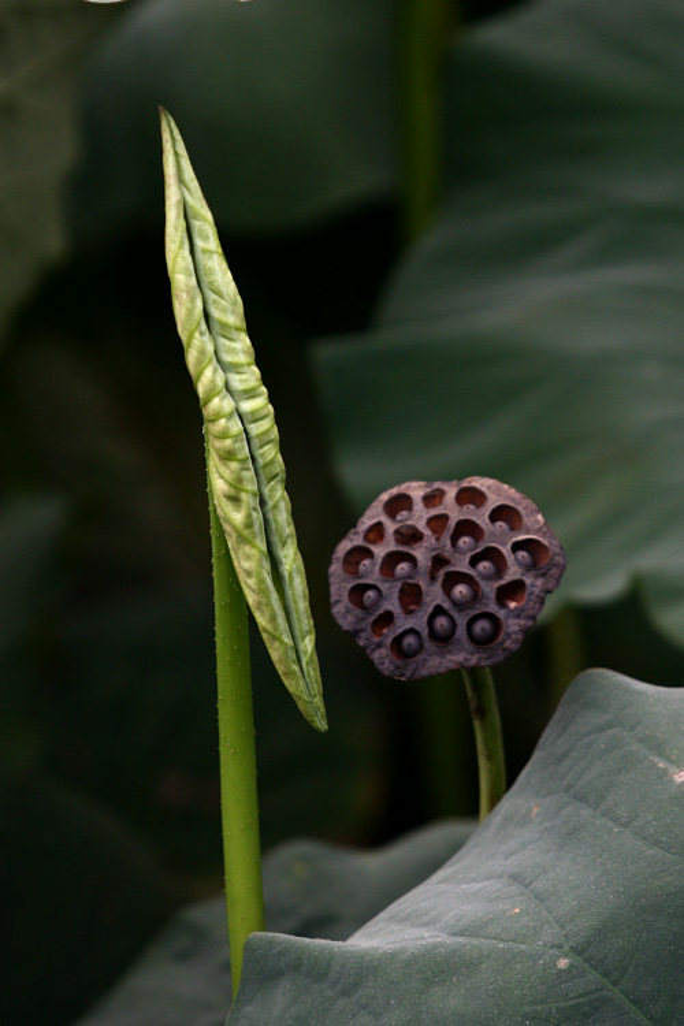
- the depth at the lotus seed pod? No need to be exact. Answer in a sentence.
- The depth is 70 centimetres.
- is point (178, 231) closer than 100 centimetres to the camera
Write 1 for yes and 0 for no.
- 1
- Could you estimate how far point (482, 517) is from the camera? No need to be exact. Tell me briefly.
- Approximately 70 centimetres.
